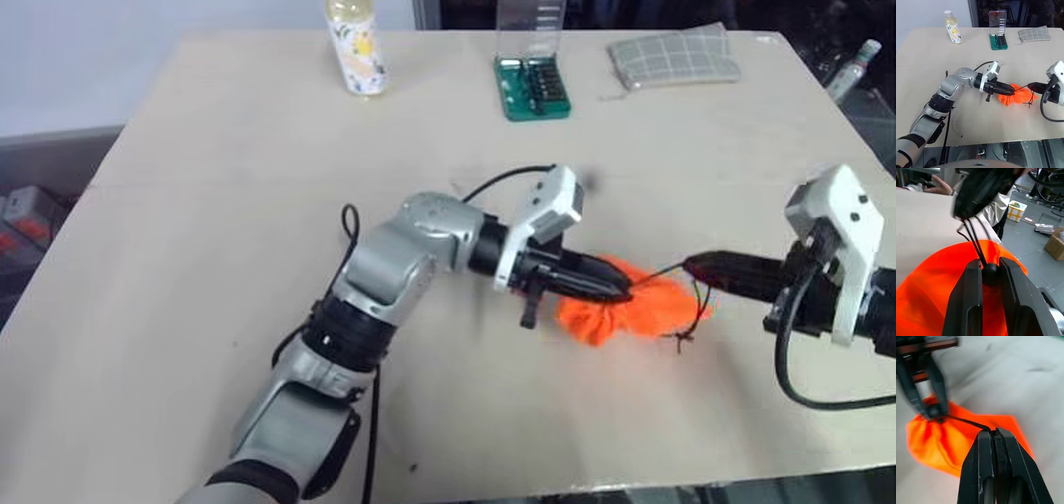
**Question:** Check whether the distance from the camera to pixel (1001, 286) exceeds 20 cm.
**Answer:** no

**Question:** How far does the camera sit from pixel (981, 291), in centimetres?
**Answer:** 6.6

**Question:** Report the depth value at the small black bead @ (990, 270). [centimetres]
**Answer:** 9.3

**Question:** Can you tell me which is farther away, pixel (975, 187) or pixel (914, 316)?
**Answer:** pixel (914, 316)

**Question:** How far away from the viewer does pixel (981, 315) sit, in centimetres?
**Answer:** 6.0

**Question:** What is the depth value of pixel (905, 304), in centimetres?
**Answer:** 15.3

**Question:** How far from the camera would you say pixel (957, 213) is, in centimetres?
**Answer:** 11.4

